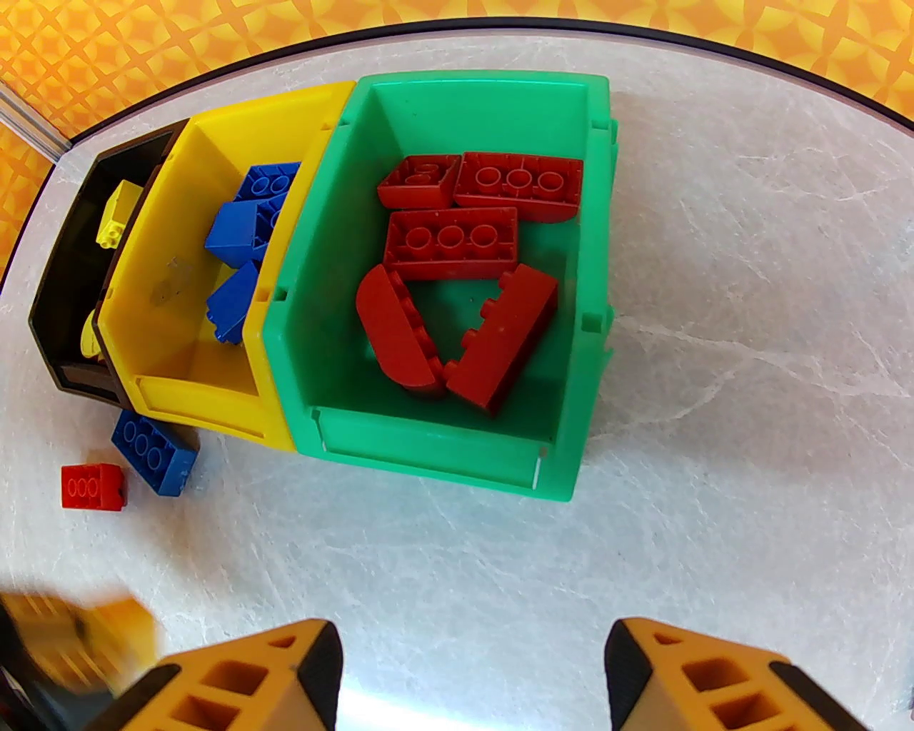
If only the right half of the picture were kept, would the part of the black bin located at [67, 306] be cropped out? Yes.
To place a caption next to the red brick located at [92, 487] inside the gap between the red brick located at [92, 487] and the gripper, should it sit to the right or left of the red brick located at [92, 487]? Right.
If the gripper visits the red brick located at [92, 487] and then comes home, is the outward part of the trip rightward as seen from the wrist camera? No.
